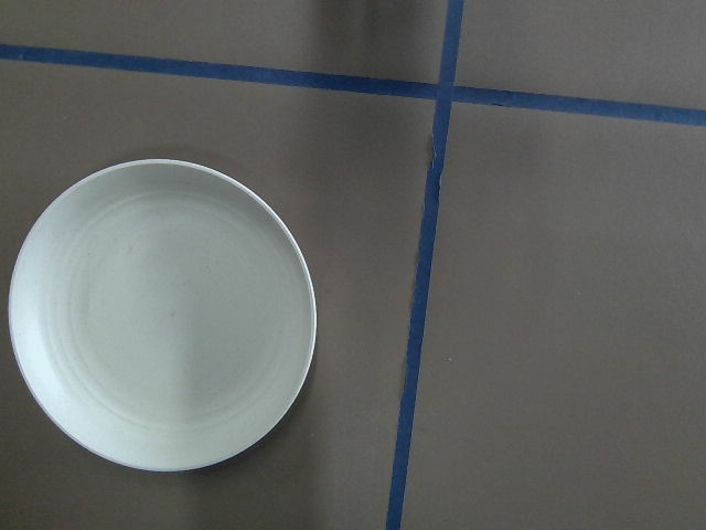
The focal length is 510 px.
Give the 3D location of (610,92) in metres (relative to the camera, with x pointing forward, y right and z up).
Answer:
(0.330, 0.166, 0.111)

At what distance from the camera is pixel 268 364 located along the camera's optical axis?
0.349 metres

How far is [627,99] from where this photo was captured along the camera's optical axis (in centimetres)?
33.0

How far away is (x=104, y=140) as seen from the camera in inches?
13.92

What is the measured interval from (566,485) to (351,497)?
15.0cm

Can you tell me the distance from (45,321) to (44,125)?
13.6 cm

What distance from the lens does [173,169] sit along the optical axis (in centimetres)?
33.2

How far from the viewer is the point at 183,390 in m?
0.358

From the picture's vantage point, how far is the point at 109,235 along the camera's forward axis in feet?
1.140

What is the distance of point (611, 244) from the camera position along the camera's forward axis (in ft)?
1.110

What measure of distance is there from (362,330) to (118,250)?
0.580 feet

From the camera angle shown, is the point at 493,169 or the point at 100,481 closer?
the point at 493,169

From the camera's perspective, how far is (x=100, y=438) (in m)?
0.349

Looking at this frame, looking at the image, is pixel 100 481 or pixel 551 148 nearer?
pixel 551 148

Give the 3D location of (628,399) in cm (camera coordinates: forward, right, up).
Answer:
(34.6, 18.6, -9.2)

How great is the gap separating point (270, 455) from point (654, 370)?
27.2 centimetres

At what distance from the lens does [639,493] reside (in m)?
0.351

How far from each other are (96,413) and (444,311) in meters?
0.250

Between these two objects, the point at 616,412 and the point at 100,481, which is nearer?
the point at 616,412

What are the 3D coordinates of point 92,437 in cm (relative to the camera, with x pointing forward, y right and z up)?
(34.8, -17.9, -11.9)

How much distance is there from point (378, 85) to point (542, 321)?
19.2cm
